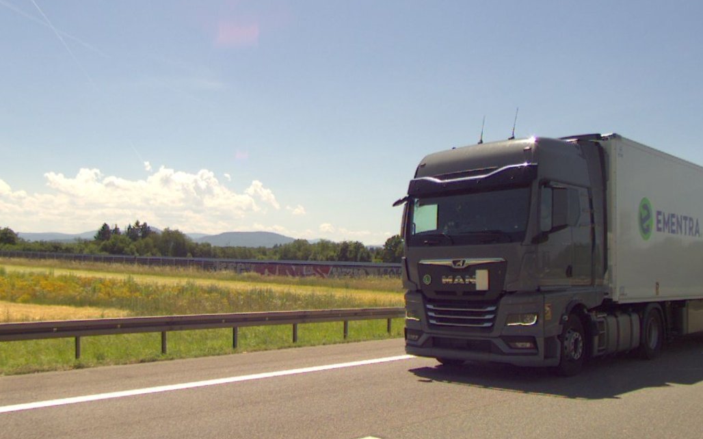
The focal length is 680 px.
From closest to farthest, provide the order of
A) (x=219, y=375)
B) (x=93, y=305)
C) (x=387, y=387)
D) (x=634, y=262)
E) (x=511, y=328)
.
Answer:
(x=387, y=387) < (x=219, y=375) < (x=511, y=328) < (x=634, y=262) < (x=93, y=305)

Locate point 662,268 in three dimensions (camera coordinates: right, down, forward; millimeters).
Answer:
(5908, 953, 14211)

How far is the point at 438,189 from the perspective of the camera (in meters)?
12.0

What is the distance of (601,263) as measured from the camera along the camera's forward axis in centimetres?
1216

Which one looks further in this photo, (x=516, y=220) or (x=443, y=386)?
(x=516, y=220)

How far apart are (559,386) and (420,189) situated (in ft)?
13.3

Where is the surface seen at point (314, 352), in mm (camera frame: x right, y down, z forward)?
(-768, 2606, 13739)

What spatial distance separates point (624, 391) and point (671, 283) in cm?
579

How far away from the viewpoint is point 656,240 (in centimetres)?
1400

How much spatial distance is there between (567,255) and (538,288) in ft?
2.75

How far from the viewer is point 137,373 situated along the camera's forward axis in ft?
34.4

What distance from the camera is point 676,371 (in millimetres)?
11785

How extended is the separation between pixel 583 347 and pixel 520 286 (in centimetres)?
165

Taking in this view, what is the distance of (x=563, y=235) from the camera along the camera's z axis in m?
11.1

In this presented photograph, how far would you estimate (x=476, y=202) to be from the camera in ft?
44.8

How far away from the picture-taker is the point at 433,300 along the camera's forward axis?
1182cm

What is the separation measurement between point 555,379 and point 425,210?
347 centimetres

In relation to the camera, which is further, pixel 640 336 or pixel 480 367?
pixel 640 336

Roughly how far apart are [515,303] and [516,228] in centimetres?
110

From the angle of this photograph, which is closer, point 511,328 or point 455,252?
point 511,328

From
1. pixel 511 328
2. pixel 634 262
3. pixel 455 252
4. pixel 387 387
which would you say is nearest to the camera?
pixel 387 387

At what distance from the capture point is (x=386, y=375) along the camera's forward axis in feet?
34.9

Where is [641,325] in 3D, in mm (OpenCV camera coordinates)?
(5247, 1926, 13411)
